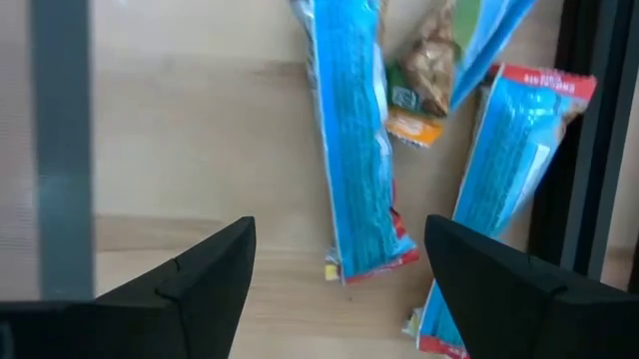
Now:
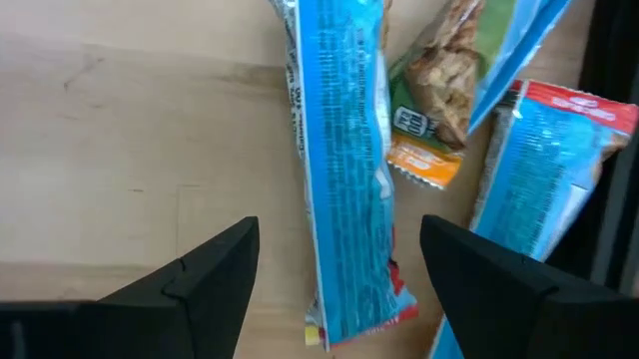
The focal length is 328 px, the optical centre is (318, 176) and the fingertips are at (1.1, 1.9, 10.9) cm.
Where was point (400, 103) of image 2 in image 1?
[396, 84]
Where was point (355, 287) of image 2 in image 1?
[363, 225]
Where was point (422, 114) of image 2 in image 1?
[412, 91]
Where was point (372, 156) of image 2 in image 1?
[372, 122]
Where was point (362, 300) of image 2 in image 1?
[369, 237]
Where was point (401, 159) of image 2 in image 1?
[398, 127]
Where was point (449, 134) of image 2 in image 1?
[434, 105]
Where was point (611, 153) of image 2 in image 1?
[572, 117]
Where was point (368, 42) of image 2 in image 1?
[367, 37]
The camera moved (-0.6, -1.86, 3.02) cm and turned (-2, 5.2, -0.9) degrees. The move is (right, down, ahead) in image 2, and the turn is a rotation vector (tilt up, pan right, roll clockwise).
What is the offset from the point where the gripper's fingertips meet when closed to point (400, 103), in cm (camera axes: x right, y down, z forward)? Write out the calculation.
In image 1: (396, 84)
Lens distortion: small
Corrected for the turn = (396, 84) rotated by (2, -5.2, 0.9) degrees = (367, 74)
Shift in x = 367 - 400 = -33 px
Pixels from centre = 367 - 318 = 49 px
Depth = (focal length · move right - pixels from centre · move ahead) / shift = (328 · (-0.6) - 49 · 3.02) / (-33) = (-196.8 - 147.98) / (-33) = -344.78 / (-33) = 10.4 cm
Right of the camera = (x - centre x) · depth / focal length = (400 - 318) · 10.4 / 328 = 2.6 cm
Down from the camera = (y - centre y) · depth / focal length = (103 - 176) · 10.4 / 328 = -2.3 cm
Offset = (right, down, depth) - fingertips = (2.6, -2.3, 10.4) - (1.1, 1.9, 10.9) = (1.5, -4.2, -0.5) cm
If I closed now, would that point be between the fingertips? no
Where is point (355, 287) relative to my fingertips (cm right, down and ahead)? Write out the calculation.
In image 1: (363, 225)
Lens distortion: small
Corrected for the turn = (363, 225) rotated by (2, -5.2, 0.9) degrees = (332, 213)
Shift in y = 213 - 287 = -74 px
Pixels from centre = 213 - 176 = 37 px
Depth = (focal length · move down - pixels from centre · move ahead) / shift = (328 · (-1.86) - 37 · 3.02) / (-74) = (-610.08 - 111.74) / (-74) = -721.82 / (-74) = 9.8 cm
Right of the camera = (x - centre x) · depth / focal length = (355 - 318) · 9.8 / 328 = 1.1 cm
Down from the camera = (y - centre y) · depth / focal length = (287 - 176) · 9.8 / 328 = 3.3 cm
Offset = (right, down, depth) - fingertips = (1.1, 3.3, 9.8) - (1.1, 1.9, 10.9) = (0.0, 1.4, -1.1) cm
If I closed now, would that point be between the fingertips? yes
